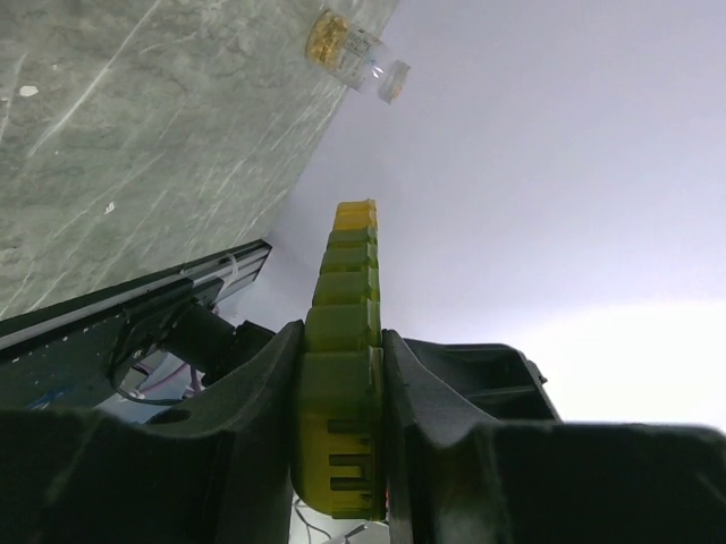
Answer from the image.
Looking at this photo, what's the depth of the spot at (x=678, y=292)? Round it.
Answer: 70 cm
Looking at this photo, what's the depth of the spot at (x=419, y=47)? Round it.
Answer: 68 cm
Looking at this photo, what's the depth of the spot at (x=271, y=409)? Round it.
Answer: 8 cm
